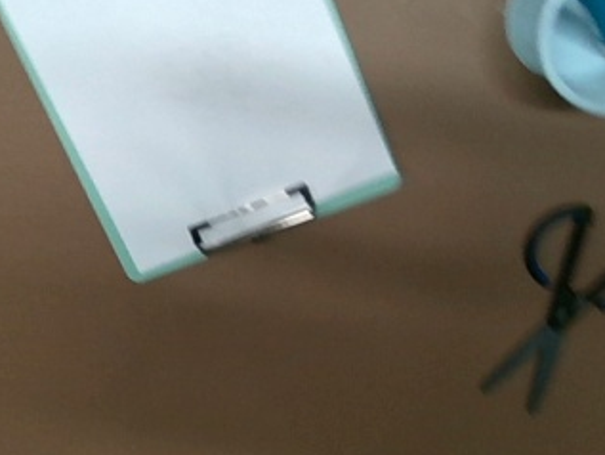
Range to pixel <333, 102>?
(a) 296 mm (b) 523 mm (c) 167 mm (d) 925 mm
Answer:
b
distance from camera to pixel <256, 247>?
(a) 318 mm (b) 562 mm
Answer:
b
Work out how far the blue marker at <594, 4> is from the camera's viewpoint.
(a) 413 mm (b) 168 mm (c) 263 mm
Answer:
a
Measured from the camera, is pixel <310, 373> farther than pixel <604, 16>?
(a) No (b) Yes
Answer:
b
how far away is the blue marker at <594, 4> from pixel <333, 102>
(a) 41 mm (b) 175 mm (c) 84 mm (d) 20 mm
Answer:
b
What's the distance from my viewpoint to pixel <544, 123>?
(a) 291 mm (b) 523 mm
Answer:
b
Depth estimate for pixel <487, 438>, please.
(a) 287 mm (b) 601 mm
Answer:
b
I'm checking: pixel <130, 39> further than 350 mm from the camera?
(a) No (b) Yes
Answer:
b
